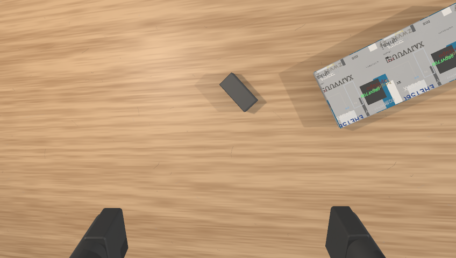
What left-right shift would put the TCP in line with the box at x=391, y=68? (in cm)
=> 19.0 cm right.
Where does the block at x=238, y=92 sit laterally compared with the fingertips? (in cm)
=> 1.6 cm right.
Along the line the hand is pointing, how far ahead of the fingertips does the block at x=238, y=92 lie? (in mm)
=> 253 mm.
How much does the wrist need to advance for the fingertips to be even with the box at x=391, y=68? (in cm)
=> 21.5 cm.
